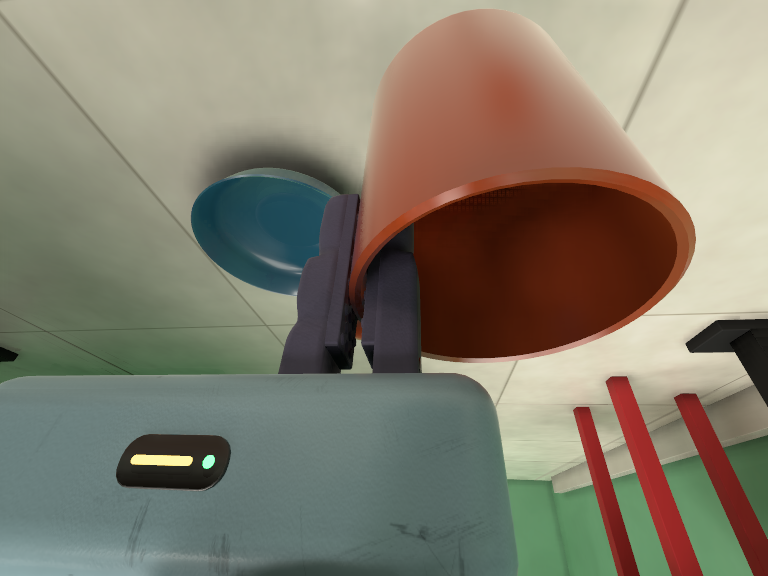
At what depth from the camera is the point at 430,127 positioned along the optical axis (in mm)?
75

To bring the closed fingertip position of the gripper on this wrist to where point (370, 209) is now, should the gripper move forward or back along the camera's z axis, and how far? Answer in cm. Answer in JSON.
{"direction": "back", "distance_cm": 3.7}

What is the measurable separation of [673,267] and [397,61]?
0.100 meters

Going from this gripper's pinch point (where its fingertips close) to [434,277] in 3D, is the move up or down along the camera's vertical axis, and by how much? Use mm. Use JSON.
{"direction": "down", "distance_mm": 23}

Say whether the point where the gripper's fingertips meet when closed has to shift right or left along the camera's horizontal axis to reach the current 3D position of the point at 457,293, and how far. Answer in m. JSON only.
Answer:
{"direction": "right", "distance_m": 0.032}

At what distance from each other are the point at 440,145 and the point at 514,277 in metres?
0.078

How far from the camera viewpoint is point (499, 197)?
6.09 inches

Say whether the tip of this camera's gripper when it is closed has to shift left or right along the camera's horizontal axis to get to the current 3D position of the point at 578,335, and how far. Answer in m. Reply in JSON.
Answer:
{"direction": "right", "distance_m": 0.064}

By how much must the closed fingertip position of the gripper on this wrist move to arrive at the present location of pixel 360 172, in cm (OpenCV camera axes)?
(-2.2, -9.6, 24.2)

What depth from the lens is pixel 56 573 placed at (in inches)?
1.96

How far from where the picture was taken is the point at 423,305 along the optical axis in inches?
4.93

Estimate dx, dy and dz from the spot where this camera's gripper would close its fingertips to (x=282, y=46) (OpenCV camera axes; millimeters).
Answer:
(-78, -164, 150)

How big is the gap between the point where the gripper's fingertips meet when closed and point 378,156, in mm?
28

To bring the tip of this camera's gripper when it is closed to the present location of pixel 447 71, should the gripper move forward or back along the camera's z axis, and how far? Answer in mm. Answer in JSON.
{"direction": "back", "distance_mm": 30}

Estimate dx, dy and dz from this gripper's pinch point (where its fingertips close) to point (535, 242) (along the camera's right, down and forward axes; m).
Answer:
(0.062, 0.009, 0.016)

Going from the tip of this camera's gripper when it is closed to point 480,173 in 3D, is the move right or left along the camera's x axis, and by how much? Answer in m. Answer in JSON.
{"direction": "right", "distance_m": 0.019}

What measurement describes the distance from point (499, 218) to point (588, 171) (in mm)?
96

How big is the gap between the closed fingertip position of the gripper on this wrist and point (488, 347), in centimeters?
6.2

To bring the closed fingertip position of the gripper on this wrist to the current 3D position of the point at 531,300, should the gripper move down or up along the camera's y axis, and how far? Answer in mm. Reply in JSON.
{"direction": "down", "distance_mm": 31}

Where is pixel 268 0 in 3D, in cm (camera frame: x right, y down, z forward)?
(-8.3, -20.8, 24.3)
